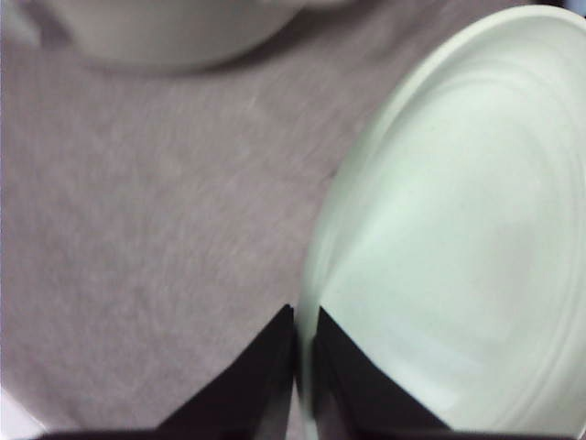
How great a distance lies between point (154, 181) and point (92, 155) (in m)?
0.040

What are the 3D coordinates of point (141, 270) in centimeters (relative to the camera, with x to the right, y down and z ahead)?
(-10.2, 3.3, 26.5)

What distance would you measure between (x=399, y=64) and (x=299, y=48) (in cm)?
7.6

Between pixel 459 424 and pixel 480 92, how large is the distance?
13.1 cm

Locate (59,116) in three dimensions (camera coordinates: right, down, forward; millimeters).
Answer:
(-150, -63, 258)

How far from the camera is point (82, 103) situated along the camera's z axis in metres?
0.261

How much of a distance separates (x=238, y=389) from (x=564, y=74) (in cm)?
15.9

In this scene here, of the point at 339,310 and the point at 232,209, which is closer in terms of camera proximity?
the point at 339,310

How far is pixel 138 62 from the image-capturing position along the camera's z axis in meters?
0.231

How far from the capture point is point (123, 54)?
0.725 ft

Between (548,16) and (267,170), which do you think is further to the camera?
(267,170)

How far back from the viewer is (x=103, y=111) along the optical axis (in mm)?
263

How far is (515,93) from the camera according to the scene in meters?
0.152

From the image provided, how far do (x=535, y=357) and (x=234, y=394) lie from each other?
0.164 meters

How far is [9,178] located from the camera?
0.827 feet

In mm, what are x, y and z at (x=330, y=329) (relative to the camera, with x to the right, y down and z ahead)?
(7, 28, 106)

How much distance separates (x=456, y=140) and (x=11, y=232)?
25.6 cm

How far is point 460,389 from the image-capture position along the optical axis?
0.172 metres

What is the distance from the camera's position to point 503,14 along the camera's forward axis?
128 mm

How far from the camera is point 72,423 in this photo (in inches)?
10.31

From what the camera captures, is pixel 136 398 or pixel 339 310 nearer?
pixel 339 310
